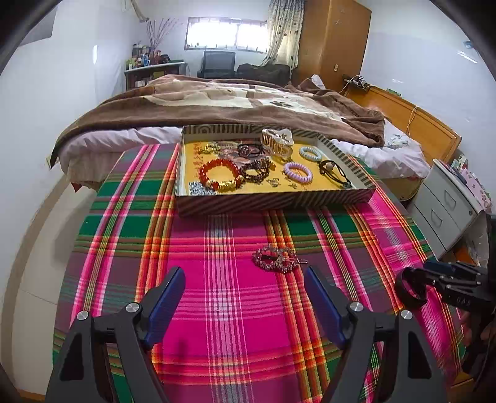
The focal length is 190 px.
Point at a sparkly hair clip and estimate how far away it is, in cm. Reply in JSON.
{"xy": [276, 259], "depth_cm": 19.9}
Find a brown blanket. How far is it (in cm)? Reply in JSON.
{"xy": [232, 102], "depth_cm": 81.1}
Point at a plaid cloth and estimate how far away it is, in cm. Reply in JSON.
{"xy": [232, 325], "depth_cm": 14.7}
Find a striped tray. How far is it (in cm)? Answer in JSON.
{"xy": [272, 202], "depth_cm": 23.9}
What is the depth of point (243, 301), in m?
0.16
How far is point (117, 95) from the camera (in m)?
0.61
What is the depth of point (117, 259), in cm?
17.0
